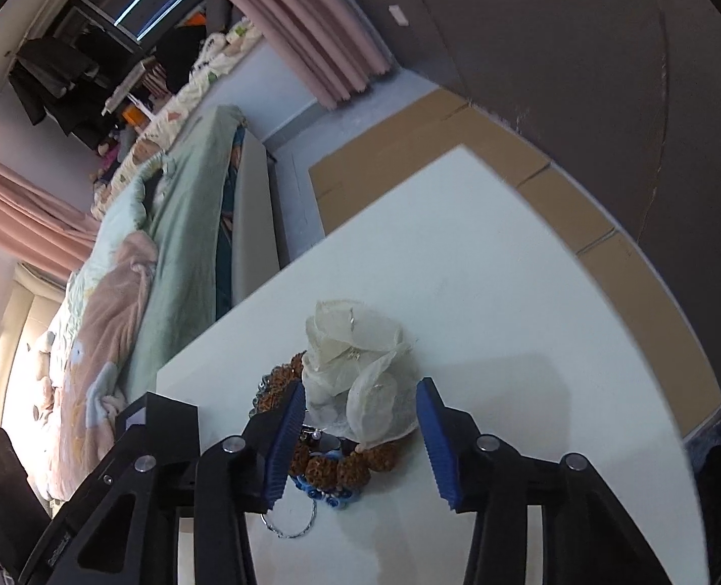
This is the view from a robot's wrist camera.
**Tell me: the point at (300,173) or the point at (430,192), which is nearer the camera?**
the point at (430,192)

**distance from the point at (158,119) to the point at (574,342)?**
1.88 metres

**What depth does the camera see the point at (158,119) at?**
1.21 metres

